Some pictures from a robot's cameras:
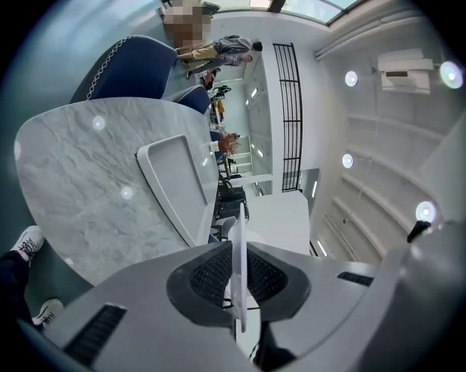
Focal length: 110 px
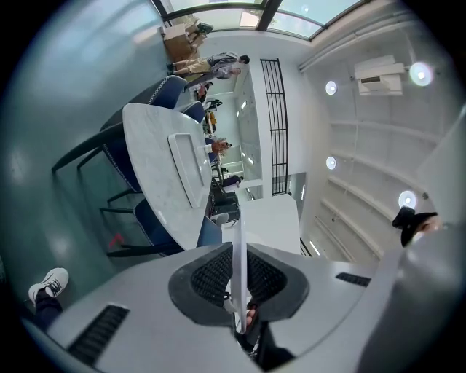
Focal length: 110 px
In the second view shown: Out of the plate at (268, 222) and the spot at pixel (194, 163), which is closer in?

spot at pixel (194, 163)

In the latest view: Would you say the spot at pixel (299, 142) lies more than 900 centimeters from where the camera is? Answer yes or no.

No

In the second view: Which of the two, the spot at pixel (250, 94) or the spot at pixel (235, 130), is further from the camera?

spot at pixel (235, 130)

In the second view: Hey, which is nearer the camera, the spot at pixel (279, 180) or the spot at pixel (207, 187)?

spot at pixel (207, 187)

